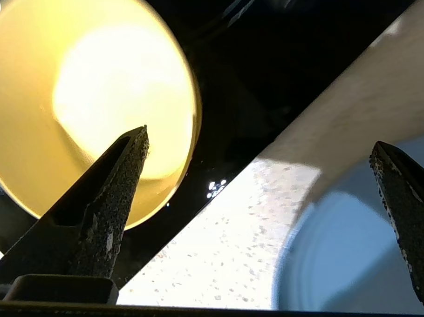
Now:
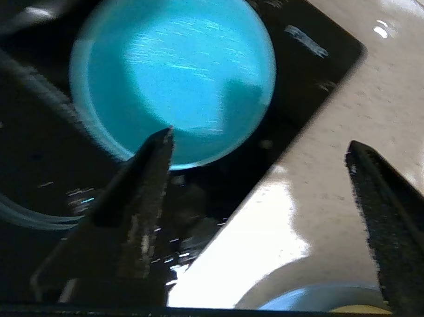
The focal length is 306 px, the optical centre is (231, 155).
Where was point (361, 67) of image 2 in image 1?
out of view
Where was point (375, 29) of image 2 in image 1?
out of view
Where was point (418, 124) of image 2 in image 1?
out of view
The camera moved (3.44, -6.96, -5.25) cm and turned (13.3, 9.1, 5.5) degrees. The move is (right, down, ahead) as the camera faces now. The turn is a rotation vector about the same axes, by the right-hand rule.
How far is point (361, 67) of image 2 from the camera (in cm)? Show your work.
Same point in image 1: out of view, so can't triangulate
Depth by eye: about 23.0 cm
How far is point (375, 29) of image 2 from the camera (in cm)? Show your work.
Same point in image 1: out of view, so can't triangulate
Depth by eye: about 23.1 cm
